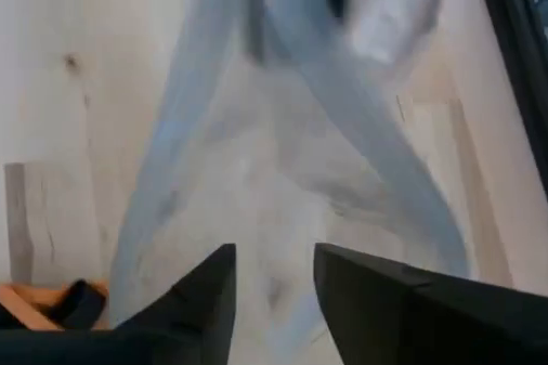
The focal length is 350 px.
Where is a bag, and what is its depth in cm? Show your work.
Position in the image: (284, 169)
Endpoints: (147, 155), (464, 252)
Size in the image = √((464 - 147)² + (252 - 155)²) = 332 px
Physical size ≈ 21.8 cm
Distance = focal length · physical size / size in the image = 350 · 21.8 / 332 = 23.0 cm
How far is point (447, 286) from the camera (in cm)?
6.0
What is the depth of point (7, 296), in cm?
15.6
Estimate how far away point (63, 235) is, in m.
0.185
